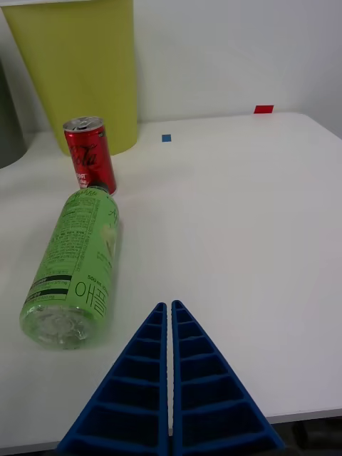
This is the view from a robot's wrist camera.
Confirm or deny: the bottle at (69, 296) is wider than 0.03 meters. Yes
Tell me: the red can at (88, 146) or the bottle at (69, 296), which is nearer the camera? That's the bottle.
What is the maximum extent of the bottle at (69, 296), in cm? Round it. Maybe 16 centimeters.
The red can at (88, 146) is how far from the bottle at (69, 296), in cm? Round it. Roughly 22 centimeters in a straight line.
